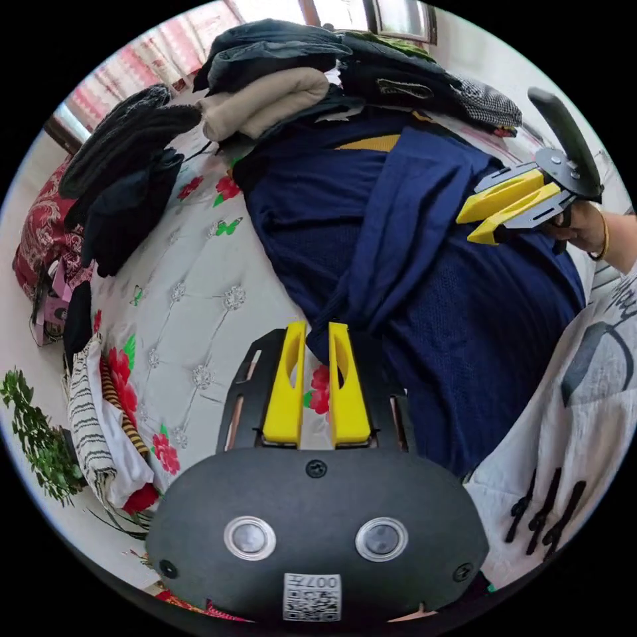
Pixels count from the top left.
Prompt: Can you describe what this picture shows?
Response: A fisheye view shows a navy blue garment spread on a white bed with red flowers, with piles of clothes around it, a black and yellow gripper in front and a person in white holding a similar gripper on the right.

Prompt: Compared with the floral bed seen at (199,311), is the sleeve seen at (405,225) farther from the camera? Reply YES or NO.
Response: NO

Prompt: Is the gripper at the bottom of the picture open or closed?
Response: It is open, with a gap between its two jaws.

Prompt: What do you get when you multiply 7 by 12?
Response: Eighty-four

